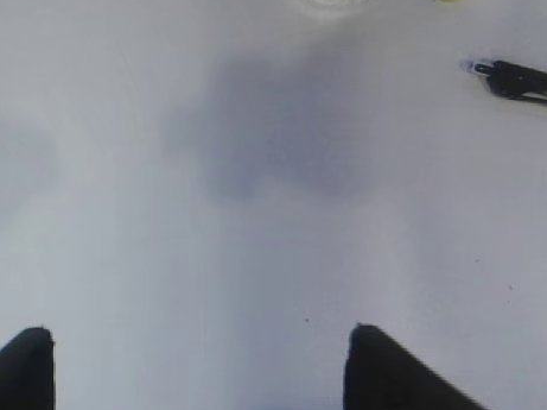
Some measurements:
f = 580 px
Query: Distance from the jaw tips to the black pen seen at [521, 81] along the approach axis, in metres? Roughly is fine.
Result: It's 0.19 metres.
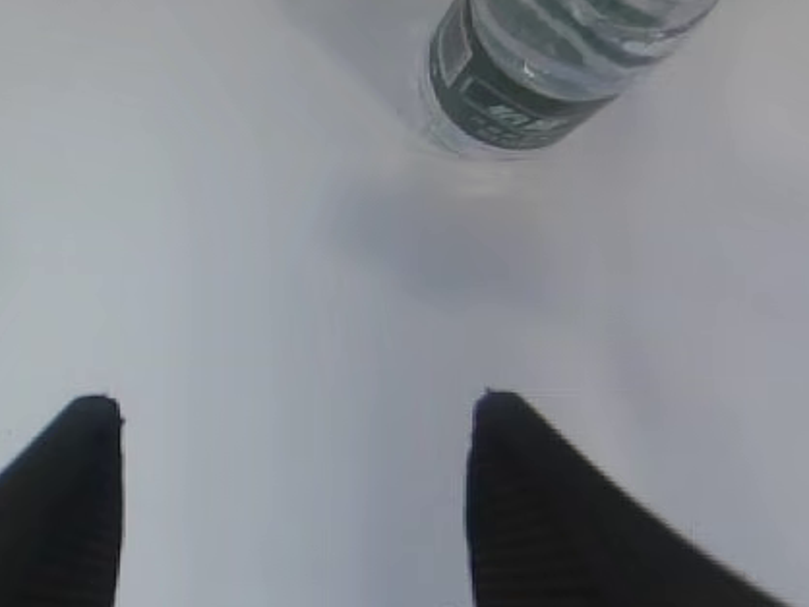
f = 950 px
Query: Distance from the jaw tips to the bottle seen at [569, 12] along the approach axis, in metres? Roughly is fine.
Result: It's 0.14 metres.
